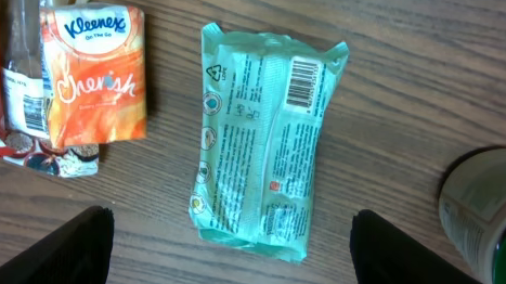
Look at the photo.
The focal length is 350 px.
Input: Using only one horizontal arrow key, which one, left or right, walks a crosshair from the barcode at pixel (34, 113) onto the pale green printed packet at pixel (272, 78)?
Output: right
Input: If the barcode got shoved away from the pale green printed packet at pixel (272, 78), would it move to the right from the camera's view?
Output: no
